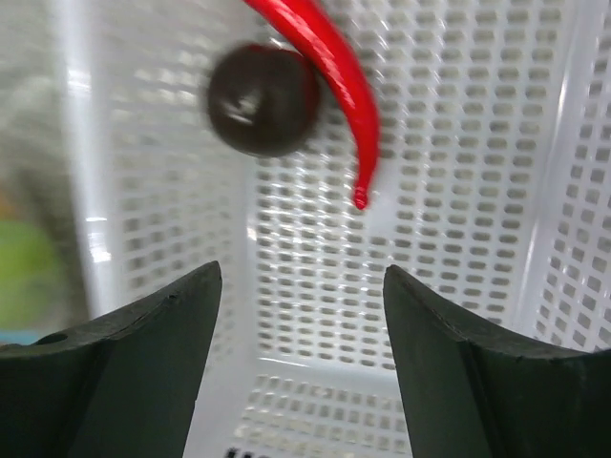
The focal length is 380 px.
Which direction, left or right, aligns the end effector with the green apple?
left
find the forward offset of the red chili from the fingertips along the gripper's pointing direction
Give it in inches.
5.0
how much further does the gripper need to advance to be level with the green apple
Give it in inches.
1.9
